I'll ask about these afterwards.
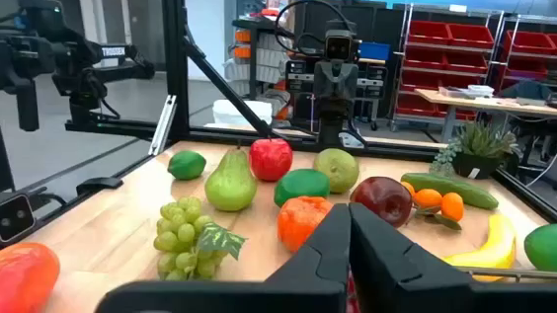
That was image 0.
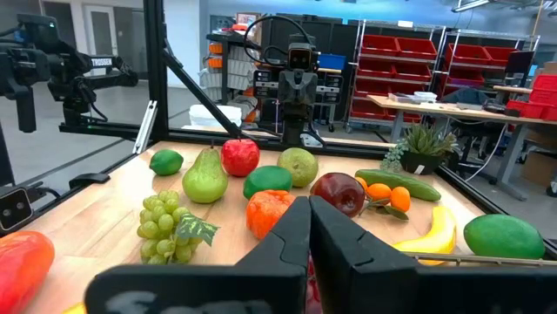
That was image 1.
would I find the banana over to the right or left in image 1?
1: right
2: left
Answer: 1
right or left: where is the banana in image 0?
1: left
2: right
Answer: 2
